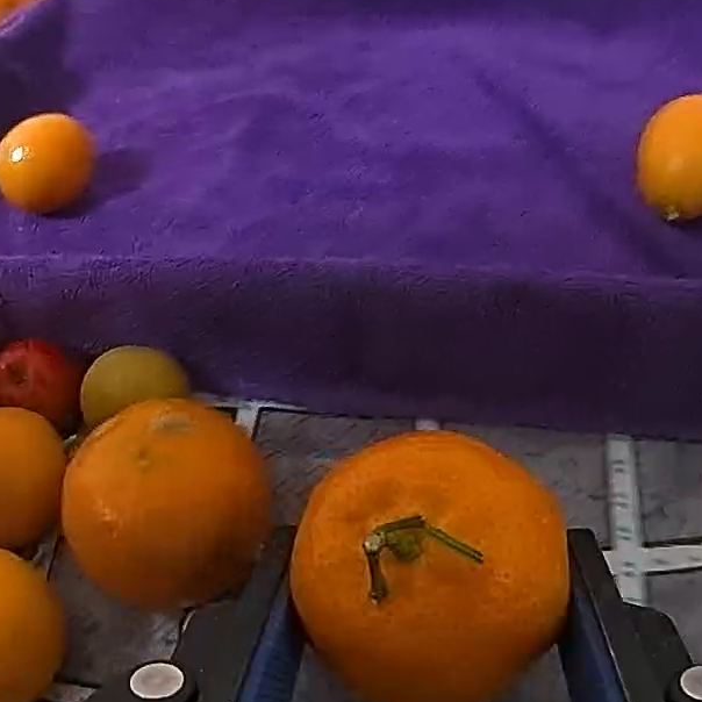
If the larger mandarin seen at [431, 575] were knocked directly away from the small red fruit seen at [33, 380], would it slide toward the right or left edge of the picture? Right
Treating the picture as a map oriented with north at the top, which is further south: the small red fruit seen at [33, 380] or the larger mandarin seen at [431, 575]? The larger mandarin
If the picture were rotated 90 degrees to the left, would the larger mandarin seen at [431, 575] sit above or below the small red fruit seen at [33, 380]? Above
